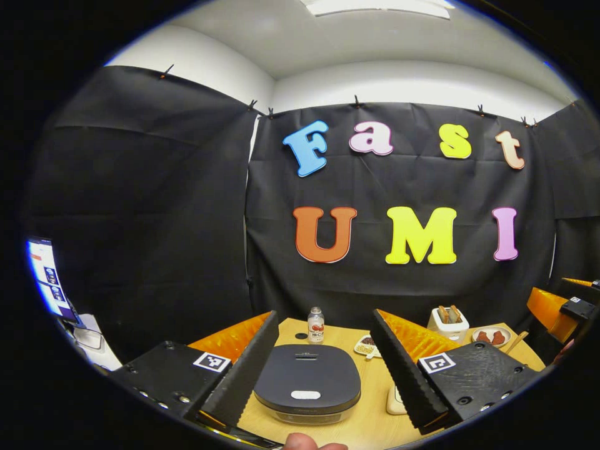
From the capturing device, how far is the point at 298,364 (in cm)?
35.6

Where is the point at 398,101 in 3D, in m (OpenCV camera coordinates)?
(0.587, -0.917, 0.931)

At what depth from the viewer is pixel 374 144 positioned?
0.90 meters

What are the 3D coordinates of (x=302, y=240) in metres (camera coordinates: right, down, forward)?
(0.013, 0.088, 0.972)

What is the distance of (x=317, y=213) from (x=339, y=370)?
0.78m

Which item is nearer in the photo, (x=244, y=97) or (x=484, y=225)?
(x=484, y=225)

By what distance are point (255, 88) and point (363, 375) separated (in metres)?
1.96

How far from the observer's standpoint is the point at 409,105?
2.772 feet

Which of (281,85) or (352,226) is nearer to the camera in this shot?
(352,226)

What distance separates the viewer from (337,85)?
110.3 centimetres

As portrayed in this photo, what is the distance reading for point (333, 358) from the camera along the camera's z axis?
1.227 feet

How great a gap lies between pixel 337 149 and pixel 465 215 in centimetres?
75.9

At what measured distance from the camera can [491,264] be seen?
0.58 meters

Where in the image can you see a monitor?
(50, 278)

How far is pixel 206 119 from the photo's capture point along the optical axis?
0.84 m

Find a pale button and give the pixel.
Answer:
(305, 395)

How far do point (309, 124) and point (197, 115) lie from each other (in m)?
0.67

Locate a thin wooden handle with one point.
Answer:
[517, 341]

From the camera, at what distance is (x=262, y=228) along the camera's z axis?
1.06 m

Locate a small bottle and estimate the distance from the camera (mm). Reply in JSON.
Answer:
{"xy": [316, 325], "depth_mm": 607}
